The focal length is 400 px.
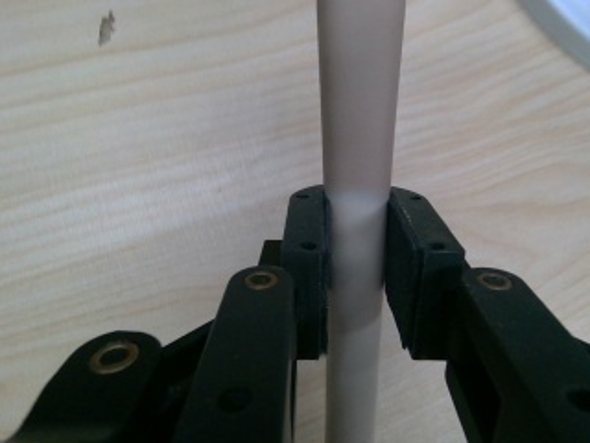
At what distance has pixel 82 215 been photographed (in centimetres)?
15.1

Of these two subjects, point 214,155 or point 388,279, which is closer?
point 388,279

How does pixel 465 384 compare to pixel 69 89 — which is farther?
pixel 69 89

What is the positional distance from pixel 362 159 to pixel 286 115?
83mm

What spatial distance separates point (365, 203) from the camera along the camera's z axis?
94 millimetres

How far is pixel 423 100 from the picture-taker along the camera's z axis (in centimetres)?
16.8

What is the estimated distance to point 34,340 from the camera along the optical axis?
0.14 metres

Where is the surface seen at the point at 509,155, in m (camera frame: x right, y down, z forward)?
(0.092, -0.028, 0.163)

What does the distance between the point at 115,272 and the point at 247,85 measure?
8.8 centimetres

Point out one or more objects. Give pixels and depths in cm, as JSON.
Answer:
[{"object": "slotted spoon", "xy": [356, 130], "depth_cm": 8.5}]

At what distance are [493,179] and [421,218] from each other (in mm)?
90

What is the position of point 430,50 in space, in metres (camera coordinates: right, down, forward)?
(0.061, -0.076, 0.174)

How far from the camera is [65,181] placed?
0.15 meters

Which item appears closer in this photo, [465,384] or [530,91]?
[465,384]

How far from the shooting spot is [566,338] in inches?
2.27

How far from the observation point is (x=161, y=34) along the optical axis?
0.557 feet

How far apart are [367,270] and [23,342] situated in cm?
12.0

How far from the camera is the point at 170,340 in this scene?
0.466 ft
